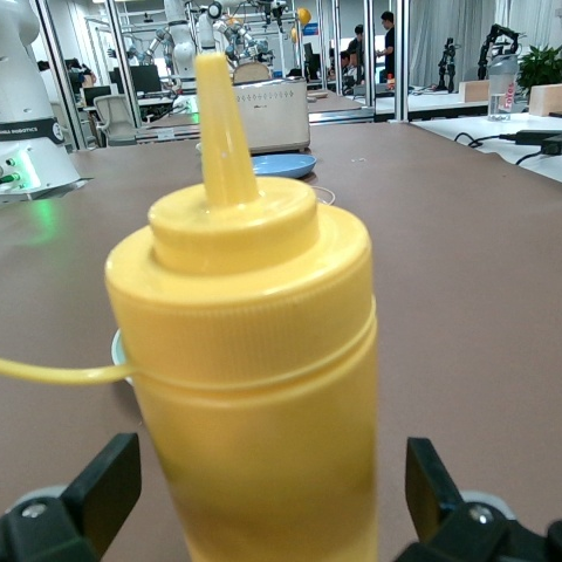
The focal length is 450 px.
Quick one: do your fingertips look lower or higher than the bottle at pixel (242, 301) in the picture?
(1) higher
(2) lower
(2) lower
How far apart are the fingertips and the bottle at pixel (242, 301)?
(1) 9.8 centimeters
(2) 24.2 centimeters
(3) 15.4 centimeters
(1) 9.8 centimeters
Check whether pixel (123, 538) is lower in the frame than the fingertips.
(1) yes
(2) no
(1) yes
